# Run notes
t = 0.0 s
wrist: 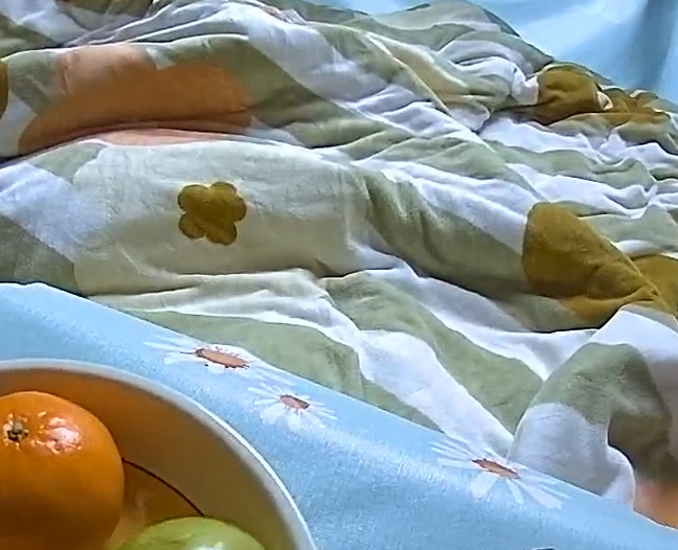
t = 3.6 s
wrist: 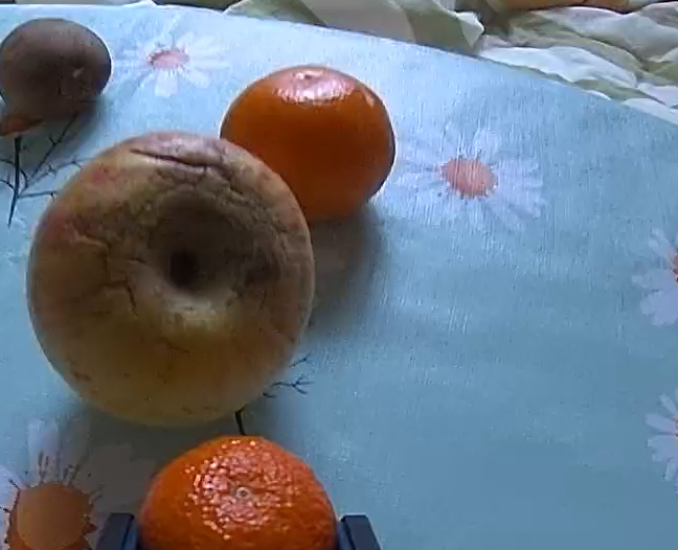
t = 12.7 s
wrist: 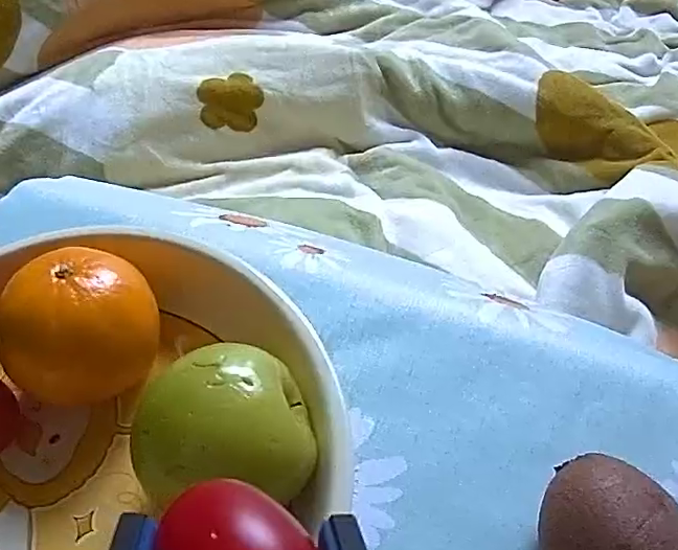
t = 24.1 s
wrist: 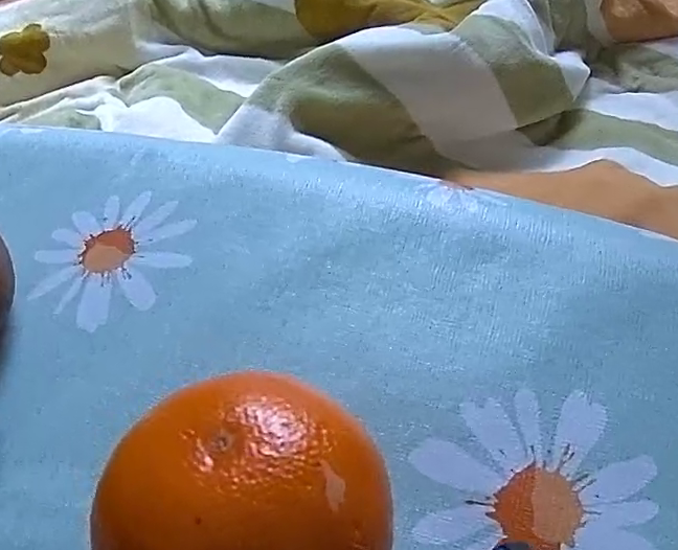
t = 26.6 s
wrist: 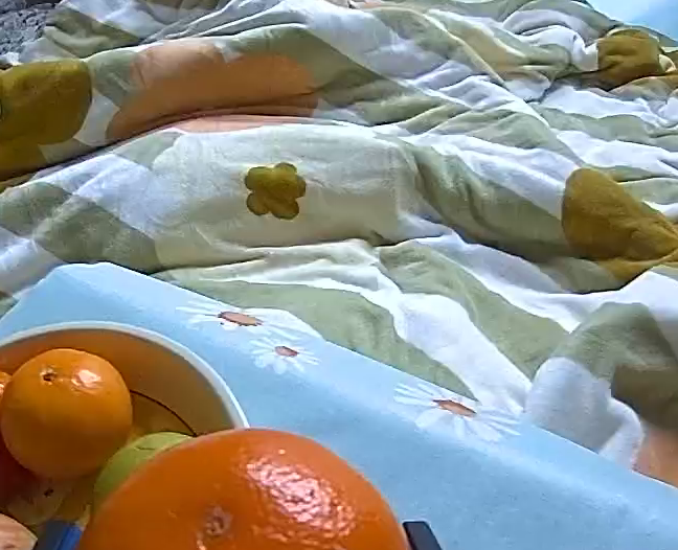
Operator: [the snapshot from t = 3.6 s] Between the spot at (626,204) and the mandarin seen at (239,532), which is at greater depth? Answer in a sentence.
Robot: Depth comparison of the spot at (626,204) and the mandarin seen at (239,532): the farther is the spot at (626,204).
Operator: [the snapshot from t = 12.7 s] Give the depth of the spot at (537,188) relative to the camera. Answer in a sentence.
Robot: The spot at (537,188) lies at roughly 0.574 m from the camera.
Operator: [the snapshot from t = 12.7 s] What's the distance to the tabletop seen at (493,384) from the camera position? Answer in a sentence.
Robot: The scene depth at the tabletop seen at (493,384) is 0.232 m.
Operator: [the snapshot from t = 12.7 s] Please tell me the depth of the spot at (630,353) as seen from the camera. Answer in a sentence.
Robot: The spot at (630,353) has a depth from the camera of 0.243 m.
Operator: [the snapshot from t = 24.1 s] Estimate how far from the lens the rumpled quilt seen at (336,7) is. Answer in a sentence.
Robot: The rumpled quilt seen at (336,7) has a depth from the camera of 0.563 m.
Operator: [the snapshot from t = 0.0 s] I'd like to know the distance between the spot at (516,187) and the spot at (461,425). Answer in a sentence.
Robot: The Euclidean distance from the spot at (516,187) to the spot at (461,425) measures 0.282 m.
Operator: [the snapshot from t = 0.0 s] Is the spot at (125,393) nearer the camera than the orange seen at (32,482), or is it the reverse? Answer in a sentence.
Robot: Depth-wise, of the spot at (125,393) and the orange seen at (32,482), the nearer is the orange seen at (32,482).
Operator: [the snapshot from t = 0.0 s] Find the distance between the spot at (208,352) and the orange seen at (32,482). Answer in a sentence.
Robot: As the crow flies, the spot at (208,352) to the orange seen at (32,482) is 0.142 m.
